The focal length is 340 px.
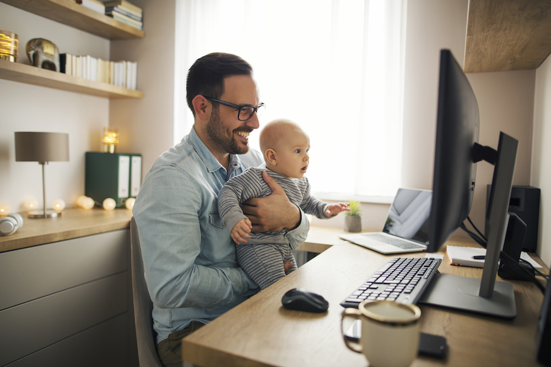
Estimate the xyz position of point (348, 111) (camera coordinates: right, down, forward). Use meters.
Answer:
(0.51, -0.50, 2.36)

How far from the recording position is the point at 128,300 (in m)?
2.18

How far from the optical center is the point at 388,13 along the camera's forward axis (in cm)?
221

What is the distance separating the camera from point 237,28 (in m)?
2.67

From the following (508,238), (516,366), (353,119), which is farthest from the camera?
(353,119)

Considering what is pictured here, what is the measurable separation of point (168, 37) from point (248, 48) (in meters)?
0.74

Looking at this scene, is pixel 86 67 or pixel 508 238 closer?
pixel 508 238

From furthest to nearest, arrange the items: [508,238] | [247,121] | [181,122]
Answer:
[181,122], [247,121], [508,238]

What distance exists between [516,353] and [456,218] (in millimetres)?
301

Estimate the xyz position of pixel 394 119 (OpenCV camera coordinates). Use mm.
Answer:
(781, -419, 2219)

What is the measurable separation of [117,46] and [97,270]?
6.80 feet

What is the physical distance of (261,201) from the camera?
132 cm

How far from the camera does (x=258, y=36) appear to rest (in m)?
2.61

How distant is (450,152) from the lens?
677 mm

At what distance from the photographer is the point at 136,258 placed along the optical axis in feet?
3.86

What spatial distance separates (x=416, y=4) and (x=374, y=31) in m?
0.28

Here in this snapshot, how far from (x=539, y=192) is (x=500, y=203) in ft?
3.04

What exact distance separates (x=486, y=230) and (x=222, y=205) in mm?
1552

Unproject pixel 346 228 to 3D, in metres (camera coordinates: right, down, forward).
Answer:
(0.46, 0.29, 2.19)

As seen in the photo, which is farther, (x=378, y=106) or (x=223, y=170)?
(x=378, y=106)

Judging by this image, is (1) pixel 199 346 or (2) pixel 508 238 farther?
(2) pixel 508 238

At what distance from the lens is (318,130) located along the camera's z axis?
2.42 meters

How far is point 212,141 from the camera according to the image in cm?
139
